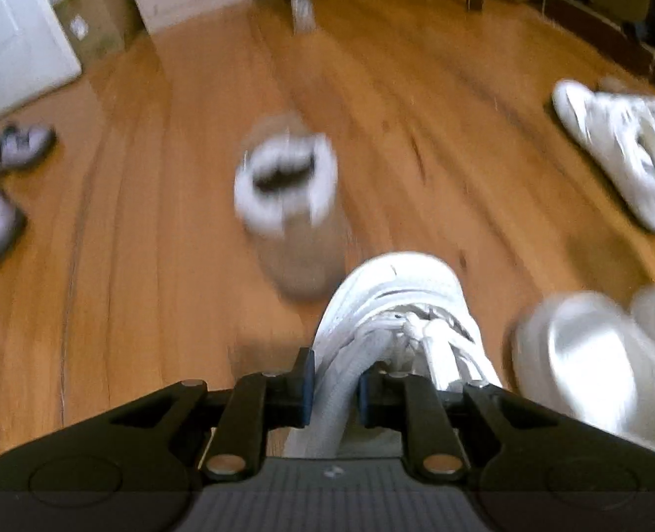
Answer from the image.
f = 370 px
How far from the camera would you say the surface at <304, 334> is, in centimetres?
28.8 centimetres

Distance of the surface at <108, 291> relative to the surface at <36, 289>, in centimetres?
13.7 centimetres

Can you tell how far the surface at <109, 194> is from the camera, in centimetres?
41.8 centimetres

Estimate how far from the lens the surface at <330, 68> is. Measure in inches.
19.7 inches

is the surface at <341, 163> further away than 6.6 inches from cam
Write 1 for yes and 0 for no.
1

